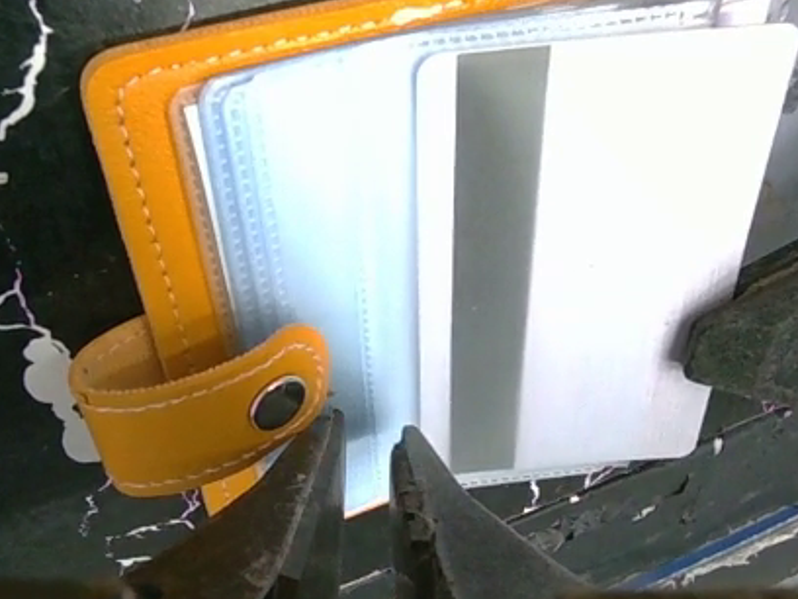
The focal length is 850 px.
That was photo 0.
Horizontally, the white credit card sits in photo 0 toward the right.
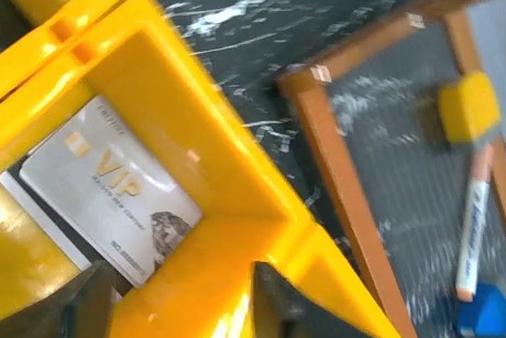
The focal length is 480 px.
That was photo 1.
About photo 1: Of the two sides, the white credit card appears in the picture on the left.
